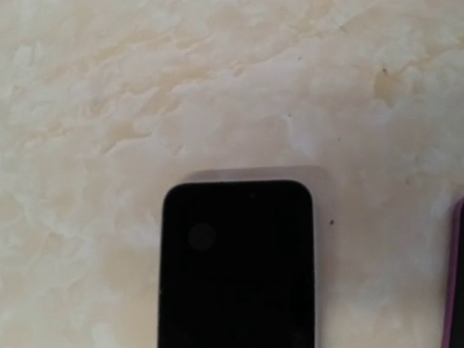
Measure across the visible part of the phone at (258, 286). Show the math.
Real size ≈ 6.8 cm
Edges: (160, 286), (314, 286)
Size in pixels = 314 − 160 = 154 px
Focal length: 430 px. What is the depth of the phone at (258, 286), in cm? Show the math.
Distance from the camera = focal length × real size ÷ size in pixels = 430 × 6.8 ÷ 154 = 19.0 cm
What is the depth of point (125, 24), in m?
0.243
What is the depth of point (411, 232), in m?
0.186
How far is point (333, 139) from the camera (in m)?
0.204
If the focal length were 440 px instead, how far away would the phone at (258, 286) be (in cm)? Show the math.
Distance from the camera = focal length × real size ÷ size in pixels = 440 × 6.8 ÷ 154 = 19.4 cm
